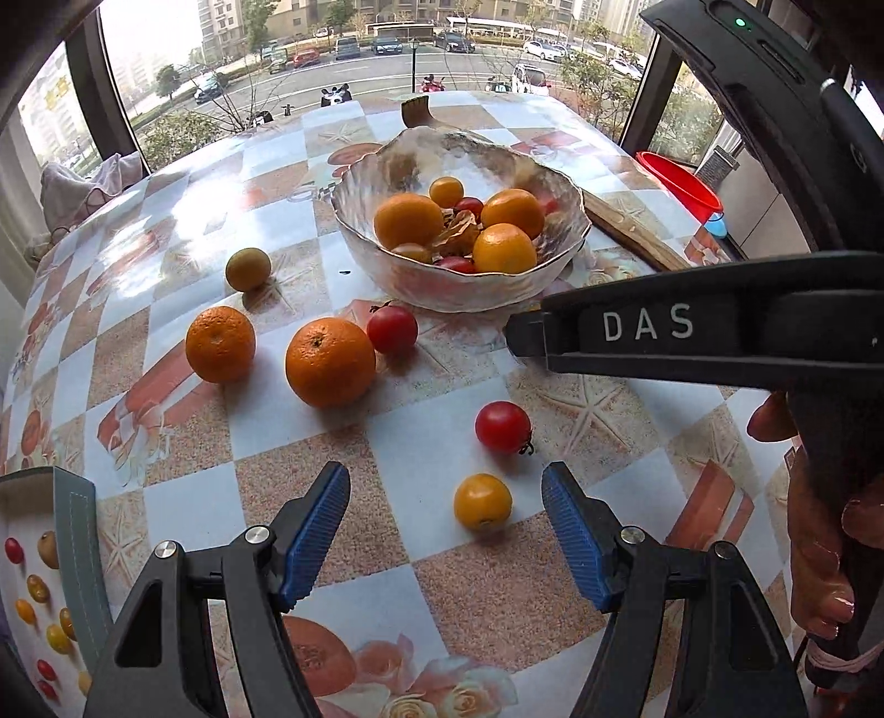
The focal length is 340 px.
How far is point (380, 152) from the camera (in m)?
0.163
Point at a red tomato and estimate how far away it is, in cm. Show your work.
Location: (501, 422)
Edge pixels: (475, 426), (531, 427)
Span in pixels = √((531 − 475)² + (427 − 426)²) = 56 px
Real span ≈ 2.2 cm
Distance from the camera = focal length × real span / span in pixels = 340 × 2.2 / 56 = 13.4 cm
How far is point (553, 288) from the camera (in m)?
0.182
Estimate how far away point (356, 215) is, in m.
0.161
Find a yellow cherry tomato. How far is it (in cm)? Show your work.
Location: (483, 500)
Edge pixels: (453, 502), (511, 502)
Span in pixels = 511 − 453 = 58 px
Real span ≈ 2.1 cm
Distance from the camera = focal length × real span / span in pixels = 340 × 2.1 / 58 = 12.3 cm
